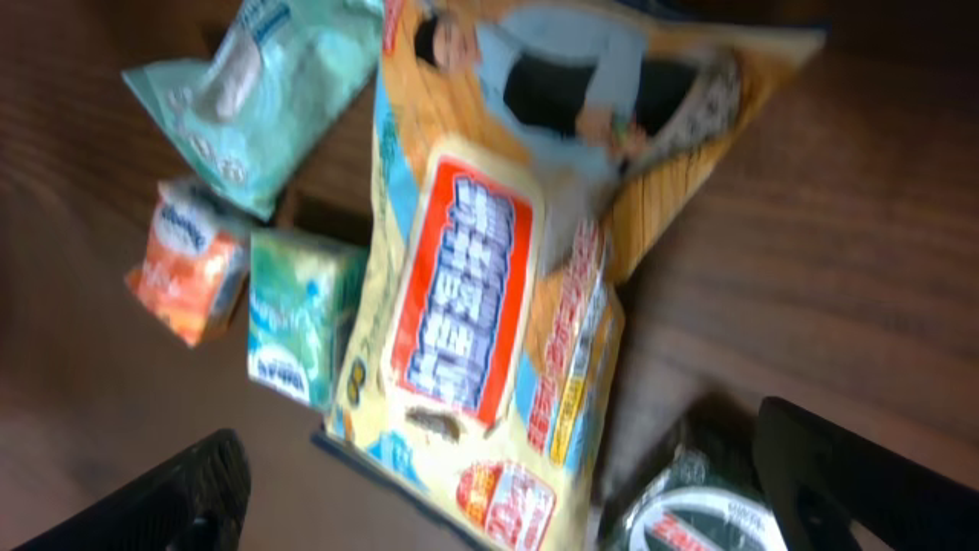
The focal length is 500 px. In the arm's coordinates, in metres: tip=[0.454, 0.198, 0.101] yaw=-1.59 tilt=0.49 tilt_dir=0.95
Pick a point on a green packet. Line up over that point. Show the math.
Green packet: pixel (308, 267)
Where the gripper would land: (557, 370)
Gap right in the picture ~ -0.113 m
Gap up in the picture ~ 0.019 m
Picture right, in the arm's axes = (cos(yaw), sin(yaw)) = (cos(-1.59), sin(-1.59)) = (-0.019, -1.000)
Picture up, in the arm's axes = (-sin(yaw), cos(yaw)) = (1.000, -0.019)
Move = gap right * picture right + gap up * picture up = -0.113 * (-0.019, -1.000) + 0.019 * (1.000, -0.019) = (0.021, 0.113) m
Target = tip + move = (0.454, 0.198) + (0.021, 0.113) = (0.475, 0.311) m
Distance to move = sqrt(0.021**2 + 0.113**2) = 0.115 m
Lined up before the move (within 0.02 m)? 0.115 >= 0.02, so no
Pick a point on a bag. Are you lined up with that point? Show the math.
Bag: pixel (566, 109)
Where the gripper would land: (557, 370)
Gap right in the picture ~ 0.003 m
Gap up in the picture ~ 0.070 m
Picture right, in the arm's axes = (cos(yaw), sin(yaw)) = (cos(-1.59), sin(-1.59)) = (-0.019, -1.000)
Picture up, in the arm's axes = (-sin(yaw), cos(yaw)) = (1.000, -0.019)
Move = gap right * picture right + gap up * picture up = 0.003 * (-0.019, -1.000) + 0.070 * (1.000, -0.019) = (0.070, -0.004) m
Target = tip + move = (0.454, 0.198) + (0.070, -0.004) = (0.524, 0.194) m
Distance to move = sqrt(0.070**2 + (-0.004)**2) = 0.070 m
Lined up (within 0.02 m)? 0.070 >= 0.02, so no
